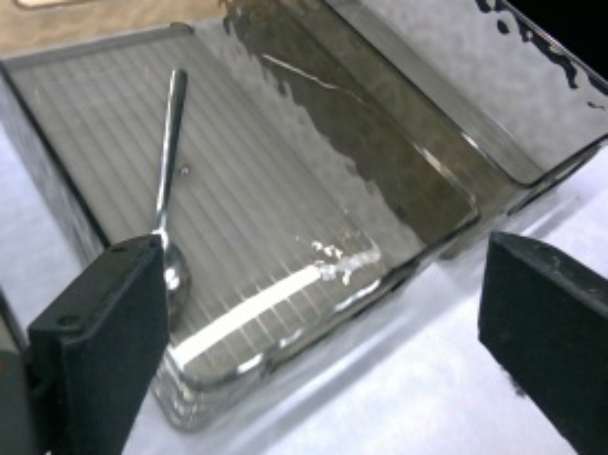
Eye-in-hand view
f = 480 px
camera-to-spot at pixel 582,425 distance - 7.6 centimeters
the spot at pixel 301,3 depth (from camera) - 29.5 centimeters
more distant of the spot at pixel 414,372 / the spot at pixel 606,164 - the spot at pixel 606,164
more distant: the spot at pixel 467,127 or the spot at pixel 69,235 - the spot at pixel 467,127
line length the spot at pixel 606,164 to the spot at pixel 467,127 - 13.3 centimeters
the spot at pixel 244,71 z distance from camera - 33.6 centimeters
